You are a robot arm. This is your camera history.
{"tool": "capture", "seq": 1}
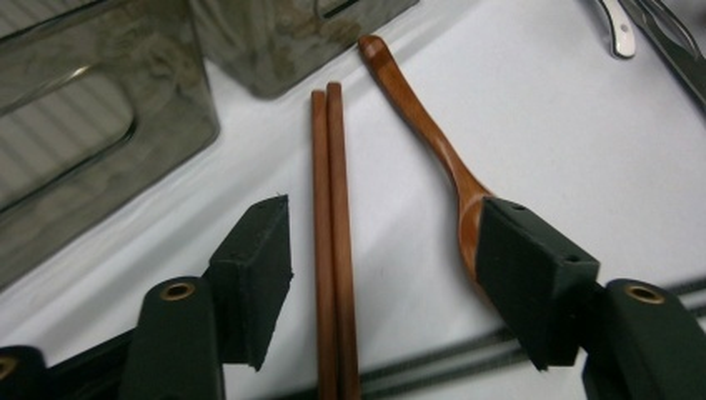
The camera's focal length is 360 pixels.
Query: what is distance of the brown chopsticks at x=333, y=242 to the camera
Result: The camera is 150mm from the brown chopsticks at x=333, y=242.
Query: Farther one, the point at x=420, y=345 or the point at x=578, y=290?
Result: The point at x=420, y=345 sits farther back.
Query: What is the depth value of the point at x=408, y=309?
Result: The camera is 145mm from the point at x=408, y=309.
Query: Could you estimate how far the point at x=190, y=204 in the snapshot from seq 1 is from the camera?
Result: 154mm or so.
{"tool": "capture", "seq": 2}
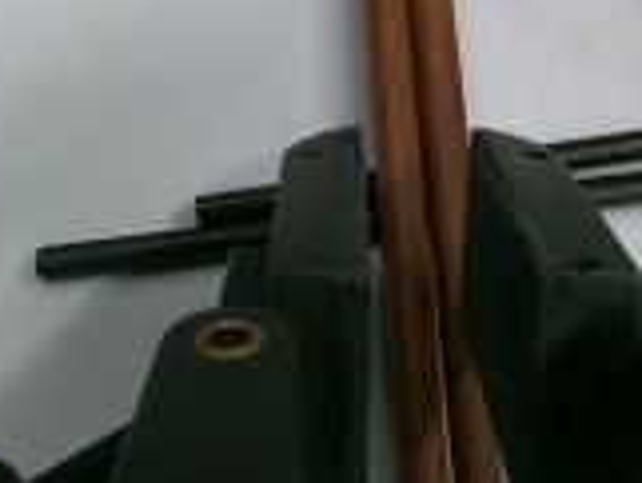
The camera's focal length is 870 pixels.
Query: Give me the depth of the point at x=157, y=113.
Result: I'd estimate 133mm.
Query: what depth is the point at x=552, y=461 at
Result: About 79mm from the camera.
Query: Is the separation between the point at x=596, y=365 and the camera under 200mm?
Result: yes
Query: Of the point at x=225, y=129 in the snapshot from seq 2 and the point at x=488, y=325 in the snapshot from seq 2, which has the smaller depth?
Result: The point at x=488, y=325 in the snapshot from seq 2, it seems.
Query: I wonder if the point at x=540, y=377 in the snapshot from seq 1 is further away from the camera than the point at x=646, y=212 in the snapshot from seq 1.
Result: no
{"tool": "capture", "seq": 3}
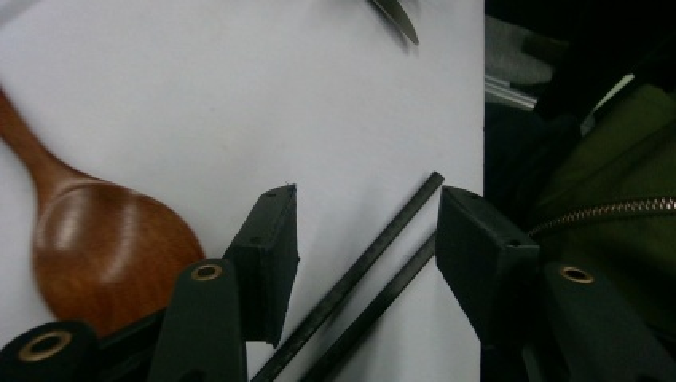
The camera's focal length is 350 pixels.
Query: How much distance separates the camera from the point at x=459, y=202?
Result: I'd estimate 88mm.
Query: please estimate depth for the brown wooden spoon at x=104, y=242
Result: Depth: 108mm.
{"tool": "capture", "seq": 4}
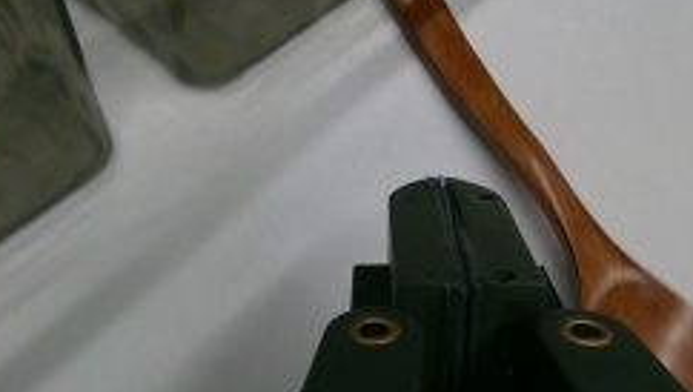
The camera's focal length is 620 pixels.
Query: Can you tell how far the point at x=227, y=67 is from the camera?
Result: It's about 168mm away.
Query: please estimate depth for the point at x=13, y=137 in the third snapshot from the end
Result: I'd estimate 129mm.
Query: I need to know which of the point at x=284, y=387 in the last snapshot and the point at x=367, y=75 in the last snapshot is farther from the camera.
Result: The point at x=367, y=75 in the last snapshot is the more distant one.
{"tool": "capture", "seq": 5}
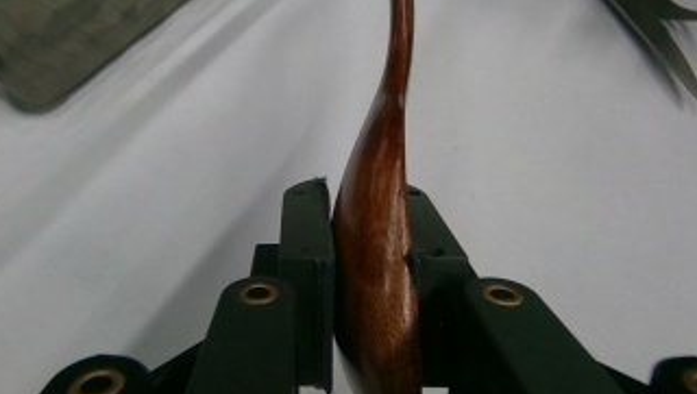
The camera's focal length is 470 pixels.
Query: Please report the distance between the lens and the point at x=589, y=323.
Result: That's 164mm.
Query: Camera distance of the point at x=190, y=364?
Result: Estimated at 66mm.
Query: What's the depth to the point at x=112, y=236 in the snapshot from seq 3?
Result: I'd say 109mm.
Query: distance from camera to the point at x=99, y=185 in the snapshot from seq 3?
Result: The camera is 116mm from the point at x=99, y=185 in the snapshot from seq 3.
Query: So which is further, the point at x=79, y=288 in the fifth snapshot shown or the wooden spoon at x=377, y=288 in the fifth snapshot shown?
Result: It's the point at x=79, y=288 in the fifth snapshot shown.
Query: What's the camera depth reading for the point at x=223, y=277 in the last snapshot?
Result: About 145mm from the camera.
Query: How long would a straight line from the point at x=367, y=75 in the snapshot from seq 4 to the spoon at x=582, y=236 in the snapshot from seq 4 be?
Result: Close to 75mm.
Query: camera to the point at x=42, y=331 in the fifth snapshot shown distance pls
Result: Roughly 126mm.
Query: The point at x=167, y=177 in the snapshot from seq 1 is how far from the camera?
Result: Around 158mm.
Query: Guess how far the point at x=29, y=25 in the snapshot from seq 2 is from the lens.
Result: Around 135mm.
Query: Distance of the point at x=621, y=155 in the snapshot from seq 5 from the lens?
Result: Roughly 206mm.
